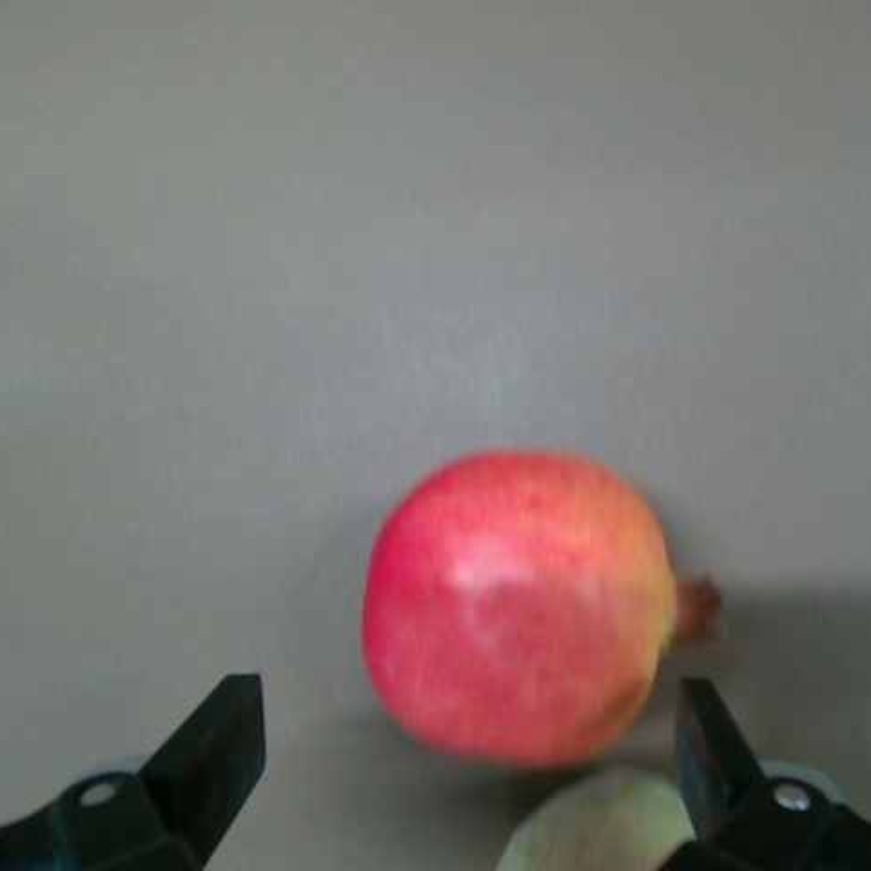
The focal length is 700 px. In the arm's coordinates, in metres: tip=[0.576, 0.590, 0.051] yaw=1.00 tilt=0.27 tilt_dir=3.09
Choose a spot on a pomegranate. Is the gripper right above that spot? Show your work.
Pomegranate: at (527, 603)
Going straight down, the gripper lands at: (475, 694)
Error right in the picture ~ 0.013 m
Error up in the picture ~ 0.022 m
Picture right, in the arm's axes = (cos(yaw), sin(yaw)) = (cos(1.00), sin(1.00)) = (0.540, 0.841)
Picture up, in the arm's axes = (-sin(yaw), cos(yaw)) = (-0.841, 0.540)
Move = error right * picture right + error up * picture up = 0.013 * (0.540, 0.841) + 0.022 * (-0.841, 0.540) = (-0.011, 0.023) m
New position = tip + move = (0.576, 0.590) + (-0.011, 0.023) = (0.565, 0.613) m
Length of the move = sqrt((-0.011)**2 + 0.023**2) = 0.025 m
Lined up (within 0.02 m)? 0.025 >= 0.02, so no
